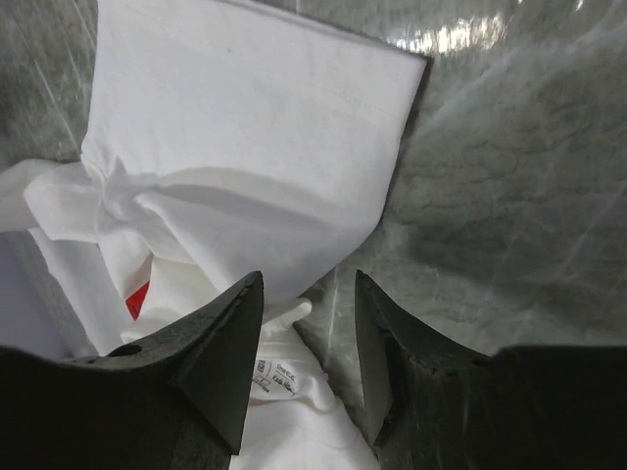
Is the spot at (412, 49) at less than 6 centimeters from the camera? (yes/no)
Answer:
no
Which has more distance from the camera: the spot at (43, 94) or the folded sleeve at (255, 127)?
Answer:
the spot at (43, 94)
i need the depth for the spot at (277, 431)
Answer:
around 24 centimeters
